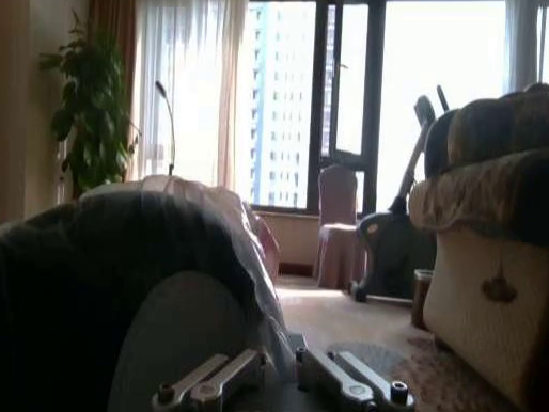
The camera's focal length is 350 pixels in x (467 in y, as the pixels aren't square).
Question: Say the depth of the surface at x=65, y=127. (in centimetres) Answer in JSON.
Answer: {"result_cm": 289.3}

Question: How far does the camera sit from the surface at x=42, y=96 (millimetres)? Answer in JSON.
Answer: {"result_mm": 2985}

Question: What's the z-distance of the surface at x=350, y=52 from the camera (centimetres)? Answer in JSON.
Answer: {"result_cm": 377.3}

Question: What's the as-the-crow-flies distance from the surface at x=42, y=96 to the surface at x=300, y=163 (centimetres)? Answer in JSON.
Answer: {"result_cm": 253.6}

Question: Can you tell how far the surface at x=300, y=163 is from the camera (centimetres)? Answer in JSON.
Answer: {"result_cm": 386.7}

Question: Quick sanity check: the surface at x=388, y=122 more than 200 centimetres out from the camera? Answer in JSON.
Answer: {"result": true}

